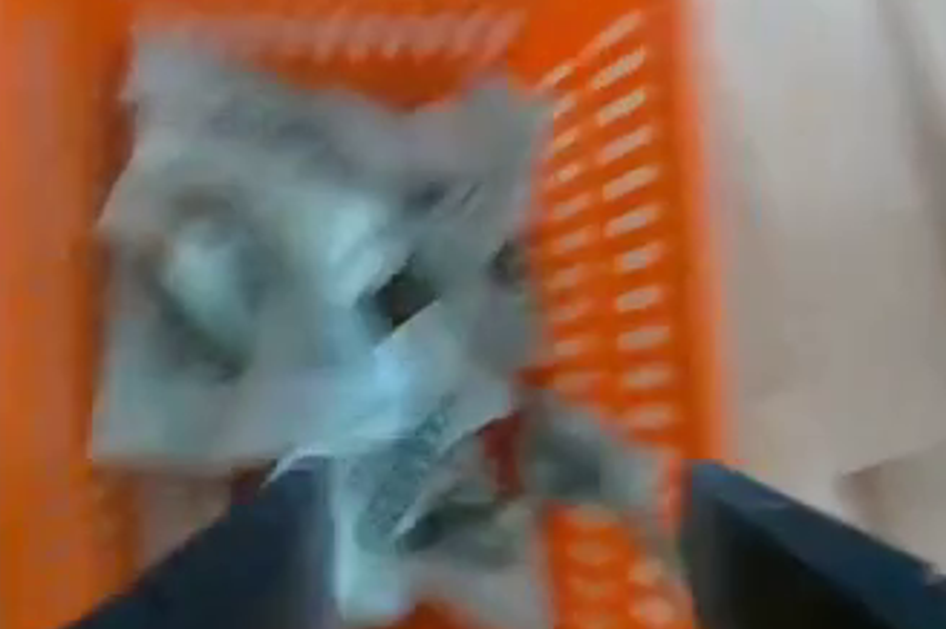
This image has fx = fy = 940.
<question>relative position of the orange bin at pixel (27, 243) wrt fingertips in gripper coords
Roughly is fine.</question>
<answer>3 inches to the left / 1 inch up / 2 inches forward</answer>
